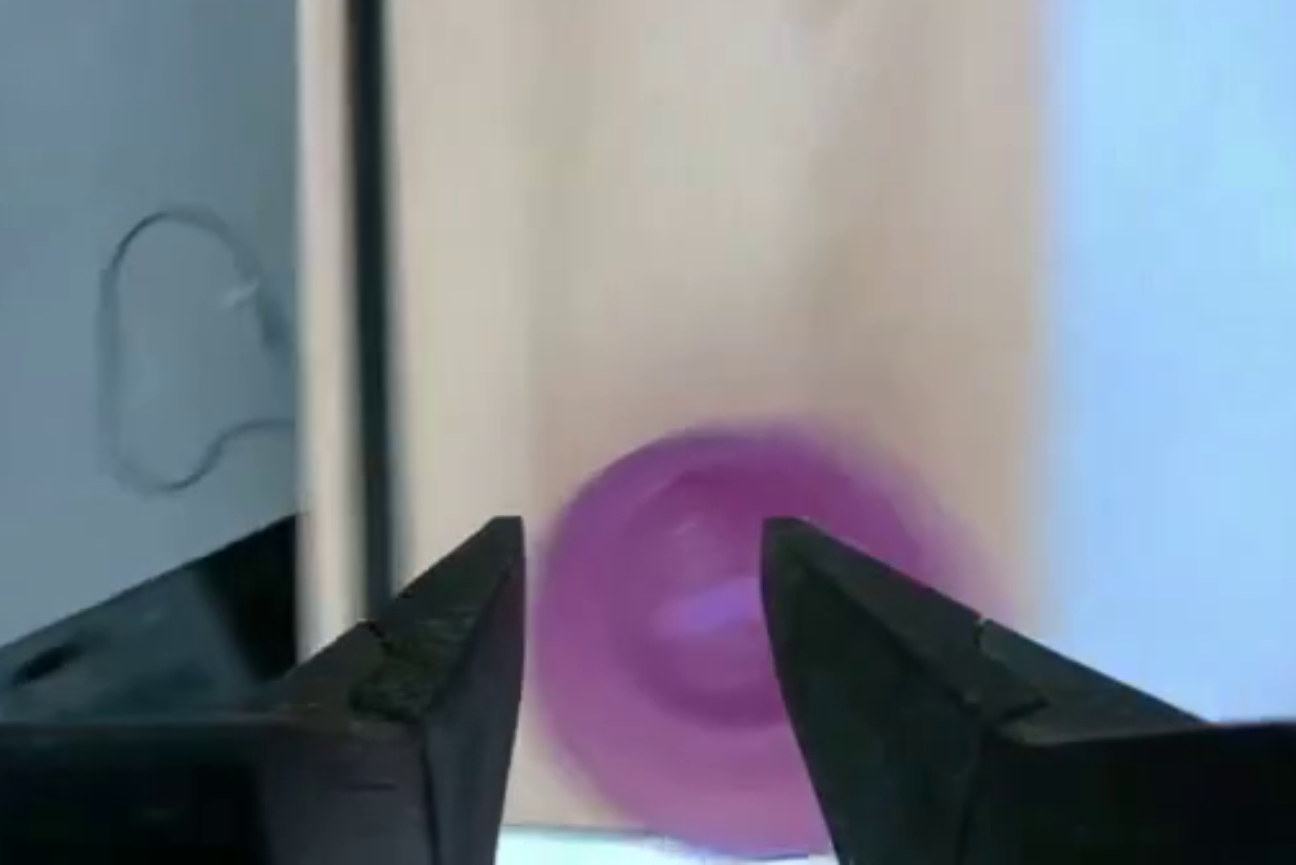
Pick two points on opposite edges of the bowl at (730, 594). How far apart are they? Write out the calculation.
Physical size ≈ 13.5 cm
Edges: (613, 806), (840, 446)
Size in pixels = sqrt((840 - 613)^2 + (806 - 446)^2) = 426 px
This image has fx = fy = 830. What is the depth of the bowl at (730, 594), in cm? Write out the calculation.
Depth = focal length * physical size / size in pixels = 830 * 13.5 / 426 = 26.3 cm
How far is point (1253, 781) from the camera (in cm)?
3.8
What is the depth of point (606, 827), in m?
0.268
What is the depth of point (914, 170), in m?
0.236
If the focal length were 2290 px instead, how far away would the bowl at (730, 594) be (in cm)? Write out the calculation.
Depth = focal length * physical size / size in pixels = 2290 * 13.5 / 426 = 72.6 cm
